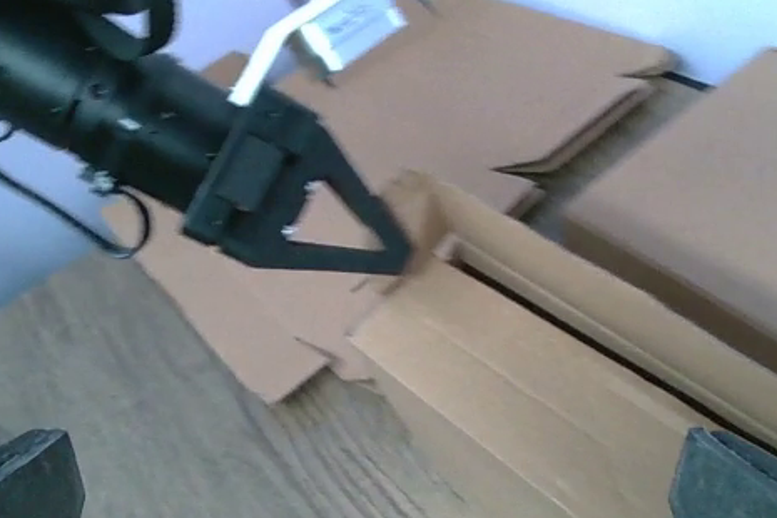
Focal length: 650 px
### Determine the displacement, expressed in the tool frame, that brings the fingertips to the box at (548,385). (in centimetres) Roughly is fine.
7 centimetres right, 10 centimetres down and 14 centimetres forward.

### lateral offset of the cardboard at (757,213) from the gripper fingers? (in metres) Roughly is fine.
0.26 metres right.

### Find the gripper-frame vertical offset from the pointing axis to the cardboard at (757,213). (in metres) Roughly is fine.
0.10 metres down.

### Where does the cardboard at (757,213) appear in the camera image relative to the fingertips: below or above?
Above.

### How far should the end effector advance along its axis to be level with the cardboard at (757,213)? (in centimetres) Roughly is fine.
34 centimetres.

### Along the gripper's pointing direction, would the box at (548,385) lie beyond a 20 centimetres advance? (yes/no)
No.

